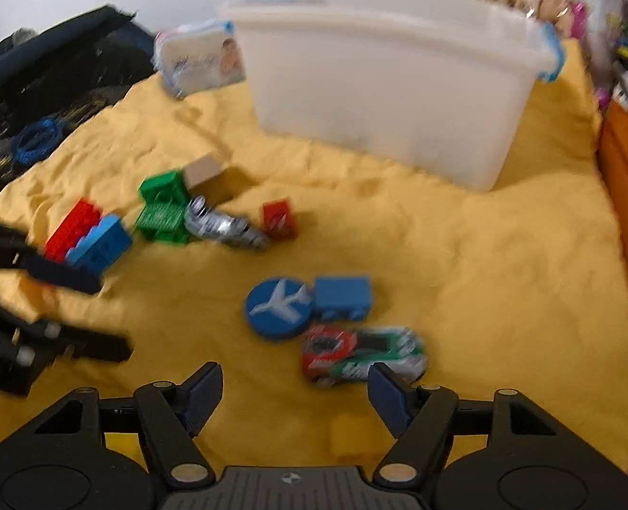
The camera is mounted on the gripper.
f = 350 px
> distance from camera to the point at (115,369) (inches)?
around 6.9 inches
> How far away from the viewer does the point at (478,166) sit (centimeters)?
around 26.1 centimeters
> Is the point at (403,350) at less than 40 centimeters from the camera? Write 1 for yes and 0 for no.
1
